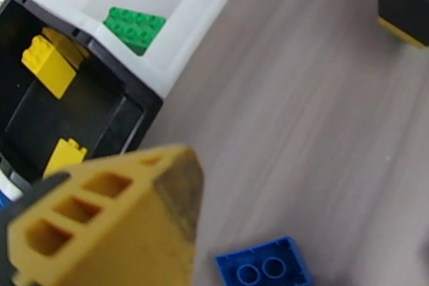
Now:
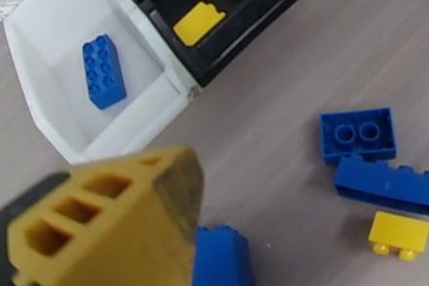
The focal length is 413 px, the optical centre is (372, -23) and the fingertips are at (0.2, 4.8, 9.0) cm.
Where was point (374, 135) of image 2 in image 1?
[280, 271]
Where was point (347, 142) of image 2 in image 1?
[252, 283]
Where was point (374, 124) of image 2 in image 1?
[277, 258]
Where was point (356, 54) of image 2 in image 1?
[236, 168]
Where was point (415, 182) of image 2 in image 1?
out of view
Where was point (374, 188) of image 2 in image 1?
out of view
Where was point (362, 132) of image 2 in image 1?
[266, 269]
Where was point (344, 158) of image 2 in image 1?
out of view
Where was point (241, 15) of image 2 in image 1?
[99, 153]
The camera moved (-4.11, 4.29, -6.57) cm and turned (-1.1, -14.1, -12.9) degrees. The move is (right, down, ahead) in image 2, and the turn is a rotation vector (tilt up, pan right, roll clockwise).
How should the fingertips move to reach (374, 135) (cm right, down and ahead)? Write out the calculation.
Match in image 1: (280, 271)
Lens distortion: too large to triangulate
Depth by eye ≈ 26.2 cm
Right of the camera ≈ 0.2 cm
Down from the camera ≈ 10.6 cm
From the fingertips = (right, down, depth) - fingertips = (0.2, 10.6, 26.2) - (0.2, 4.8, 9.0) = (0.0, 5.8, 17.2) cm
Would closing now pinch that exact spot? no
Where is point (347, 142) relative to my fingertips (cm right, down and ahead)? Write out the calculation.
Match in image 1: (252, 283)
Lens distortion: too large to triangulate
Depth by eye ≈ 25.7 cm
Right of the camera ≈ -1.7 cm
Down from the camera ≈ 10.9 cm
From the fingertips = (right, down, depth) - fingertips = (-1.7, 10.9, 25.7) - (0.2, 4.8, 9.0) = (-1.9, 6.1, 16.7) cm
Would closing now pinch that exact spot? no
